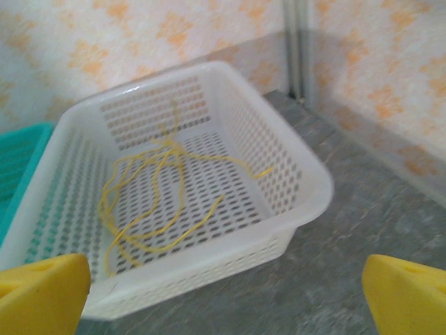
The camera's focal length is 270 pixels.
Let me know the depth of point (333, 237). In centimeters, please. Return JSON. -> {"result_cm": 28.2}
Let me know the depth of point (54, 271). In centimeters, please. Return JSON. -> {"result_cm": 7.6}
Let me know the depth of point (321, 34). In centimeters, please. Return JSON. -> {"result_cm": 45.3}
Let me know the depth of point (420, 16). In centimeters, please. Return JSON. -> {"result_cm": 29.4}
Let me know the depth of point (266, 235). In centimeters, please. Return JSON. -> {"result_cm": 17.7}
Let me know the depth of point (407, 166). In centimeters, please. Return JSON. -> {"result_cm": 38.9}
